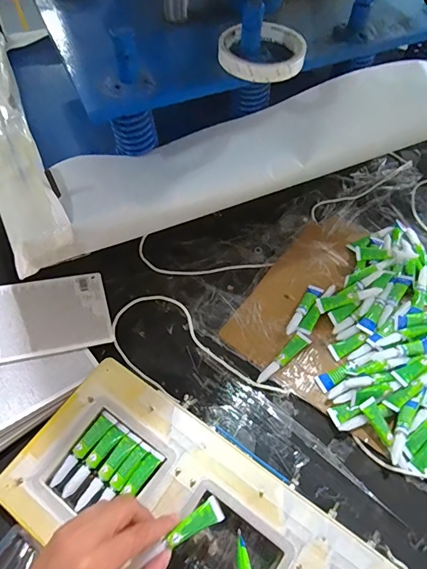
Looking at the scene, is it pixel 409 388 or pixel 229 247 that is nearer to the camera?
pixel 409 388

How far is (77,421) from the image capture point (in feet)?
1.353

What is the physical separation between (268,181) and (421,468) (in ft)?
1.148

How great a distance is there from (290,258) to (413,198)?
239 millimetres

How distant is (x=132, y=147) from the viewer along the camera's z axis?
435mm

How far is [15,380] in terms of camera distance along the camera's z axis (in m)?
0.436

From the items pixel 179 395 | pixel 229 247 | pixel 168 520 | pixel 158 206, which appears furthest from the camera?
pixel 229 247

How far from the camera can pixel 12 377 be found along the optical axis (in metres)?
0.438

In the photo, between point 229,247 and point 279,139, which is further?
point 229,247

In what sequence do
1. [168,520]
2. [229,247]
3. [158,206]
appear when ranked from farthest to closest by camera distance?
[229,247] → [158,206] → [168,520]

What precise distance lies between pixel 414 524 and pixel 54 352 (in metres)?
0.427

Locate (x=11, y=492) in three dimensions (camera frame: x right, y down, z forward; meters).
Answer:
(-0.193, 0.199, 0.382)

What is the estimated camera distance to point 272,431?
17.68 inches

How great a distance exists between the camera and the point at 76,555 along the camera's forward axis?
274 millimetres

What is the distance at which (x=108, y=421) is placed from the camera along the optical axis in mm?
418

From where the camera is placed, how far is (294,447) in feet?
1.448

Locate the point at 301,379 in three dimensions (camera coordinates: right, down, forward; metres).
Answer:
(0.104, 0.112, 0.474)

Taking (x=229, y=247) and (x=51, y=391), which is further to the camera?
(x=229, y=247)

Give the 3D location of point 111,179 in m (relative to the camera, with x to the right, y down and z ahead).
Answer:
(-0.103, -0.107, 0.405)

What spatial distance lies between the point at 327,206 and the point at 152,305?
0.312m

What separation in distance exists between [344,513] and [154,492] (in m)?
0.196

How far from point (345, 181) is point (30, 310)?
1.674 feet

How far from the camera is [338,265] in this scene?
55.5 cm
